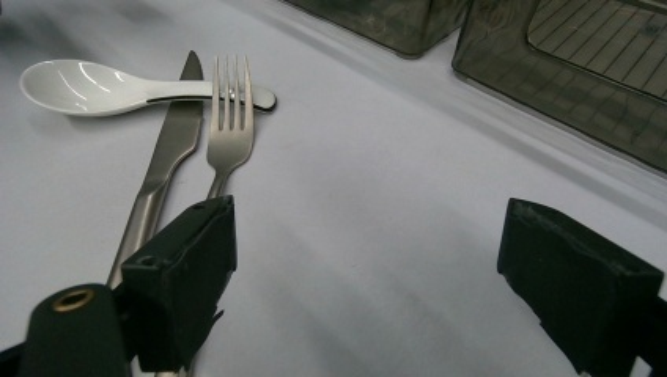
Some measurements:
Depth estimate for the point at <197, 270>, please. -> 2.5 inches
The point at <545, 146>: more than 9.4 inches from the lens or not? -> nope
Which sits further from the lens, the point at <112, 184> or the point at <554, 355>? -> the point at <112, 184>
